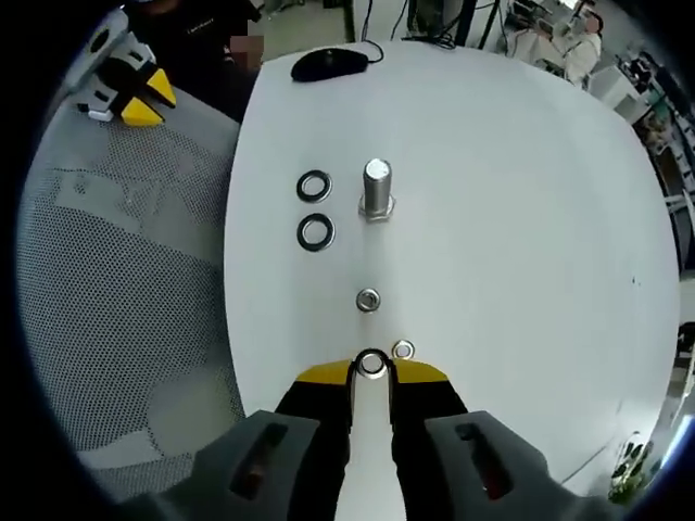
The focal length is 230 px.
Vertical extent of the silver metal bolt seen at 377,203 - 0.068 m.
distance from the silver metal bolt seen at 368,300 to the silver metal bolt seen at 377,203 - 0.079 m.
